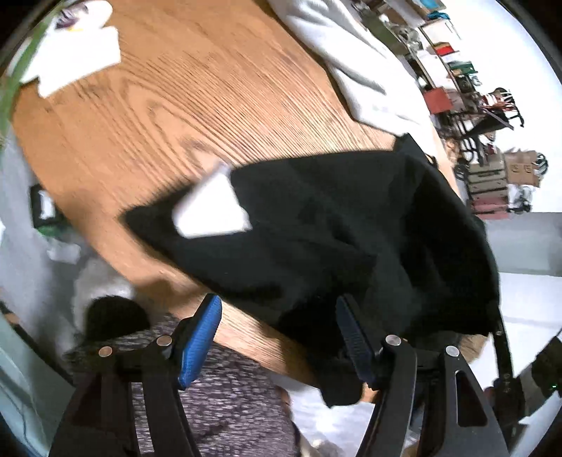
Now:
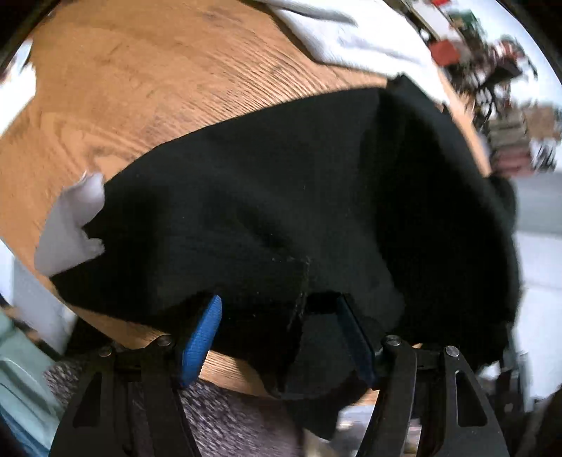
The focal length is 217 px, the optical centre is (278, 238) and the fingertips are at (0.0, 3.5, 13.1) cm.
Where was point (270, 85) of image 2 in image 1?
[326, 133]
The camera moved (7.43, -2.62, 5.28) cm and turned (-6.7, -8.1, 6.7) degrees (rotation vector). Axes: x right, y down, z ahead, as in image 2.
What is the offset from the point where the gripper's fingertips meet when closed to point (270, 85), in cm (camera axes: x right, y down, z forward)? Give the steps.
In image 1: (326, 133)
Lens distortion: too large to triangulate
Estimated depth ≈ 14.2 cm
Right of the camera ≈ -0.6 cm
Down from the camera ≈ -12.2 cm
Offset = (right, down, depth) - fingertips = (-0.6, -12.2, 14.2) - (0.0, 3.5, 13.1) = (-0.6, -15.7, 1.1) cm
Between the fingers? no
